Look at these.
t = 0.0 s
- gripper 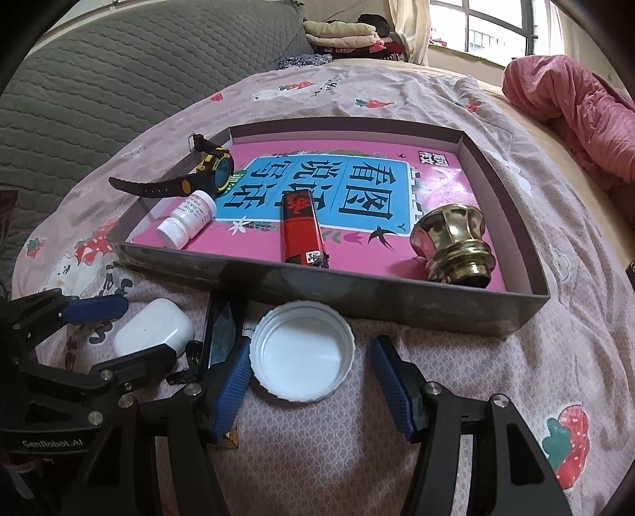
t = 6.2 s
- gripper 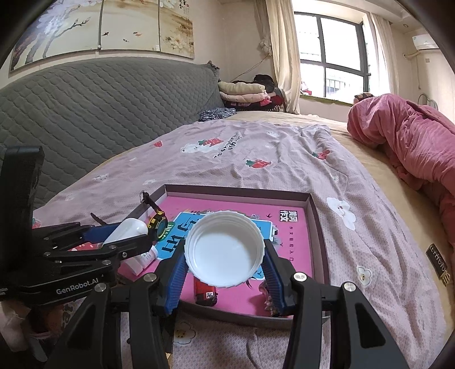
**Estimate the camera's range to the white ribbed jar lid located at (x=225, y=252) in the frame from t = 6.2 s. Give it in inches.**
about 4.3in

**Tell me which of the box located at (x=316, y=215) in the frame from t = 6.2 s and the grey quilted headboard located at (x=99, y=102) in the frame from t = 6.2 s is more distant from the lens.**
the grey quilted headboard

